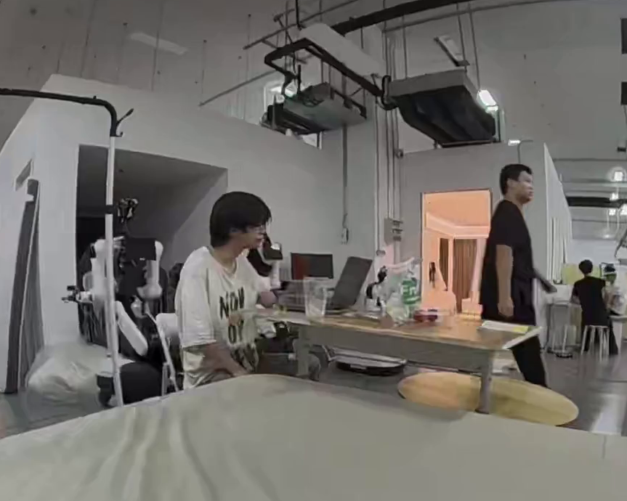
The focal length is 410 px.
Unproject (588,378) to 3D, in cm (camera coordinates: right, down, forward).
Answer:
(298.1, 118.7, 367.2)

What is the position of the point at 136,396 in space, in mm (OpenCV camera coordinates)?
(-1148, 882, 2376)

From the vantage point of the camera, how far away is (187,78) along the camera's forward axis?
633.5 cm

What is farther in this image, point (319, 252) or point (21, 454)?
point (319, 252)

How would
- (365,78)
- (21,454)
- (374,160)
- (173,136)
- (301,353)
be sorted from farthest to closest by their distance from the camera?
(374,160) → (365,78) → (173,136) → (301,353) → (21,454)

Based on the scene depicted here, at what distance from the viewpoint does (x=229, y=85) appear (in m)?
6.53

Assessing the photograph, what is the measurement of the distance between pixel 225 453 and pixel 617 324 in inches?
241.71

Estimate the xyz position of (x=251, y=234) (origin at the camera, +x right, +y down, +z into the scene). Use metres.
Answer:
(-0.251, -0.068, 1.683)

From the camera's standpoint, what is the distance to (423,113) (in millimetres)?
5395

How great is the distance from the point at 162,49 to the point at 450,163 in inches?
188.62

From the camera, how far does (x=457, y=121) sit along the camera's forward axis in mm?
5463

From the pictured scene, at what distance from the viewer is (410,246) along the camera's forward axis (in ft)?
21.53

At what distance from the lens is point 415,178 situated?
659.5 cm

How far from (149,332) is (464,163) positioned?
5272 mm

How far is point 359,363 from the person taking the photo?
3799 millimetres

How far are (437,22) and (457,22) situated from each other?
306 millimetres

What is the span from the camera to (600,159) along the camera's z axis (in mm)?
6541

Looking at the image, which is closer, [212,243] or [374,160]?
[212,243]

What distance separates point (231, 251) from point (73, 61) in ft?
17.32

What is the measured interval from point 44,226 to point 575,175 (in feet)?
26.59

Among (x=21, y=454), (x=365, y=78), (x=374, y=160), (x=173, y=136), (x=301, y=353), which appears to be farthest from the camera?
(x=374, y=160)

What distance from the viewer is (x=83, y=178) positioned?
4328 millimetres

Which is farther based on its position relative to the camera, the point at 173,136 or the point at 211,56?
the point at 211,56
